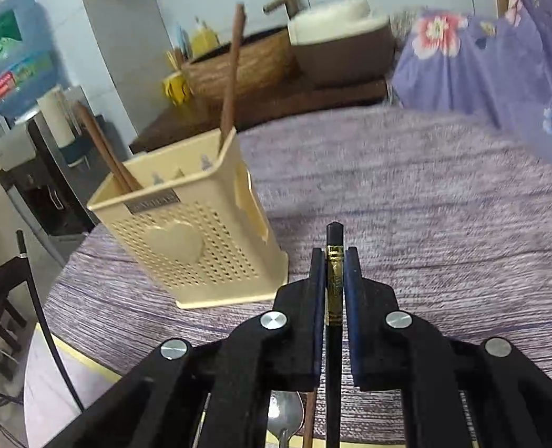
Query: Estimate depth: the holder at (191, 236). (in centimeters)
Result: 26.5cm from the camera.
Query: How far is the metal spoon at (284, 414) from me, looking through this camera, in centimeters?
Result: Around 22.8cm.
Query: Compare the depth of point (534, 99) and point (248, 89). Which is farther?
Result: Point (248, 89) is the more distant one.
Query: What distance separates point (314, 409) from the camera, in centimeters?
Result: I'd estimate 22.2cm.
Query: Please report the distance between the lens and point (179, 157). (in centimeters)
Result: Point (179, 157) sits about 29.4cm away.
Query: What distance separates point (461, 131) from the camera, in centimeters?
Result: Approximately 38.9cm.
Query: Along the viewing direction, how far away is point (449, 275), in centimeters?
Result: About 25.7cm from the camera.
Query: What's the distance from my viewpoint to point (201, 363), in centimeters?
Result: Roughly 7.1cm from the viewpoint.
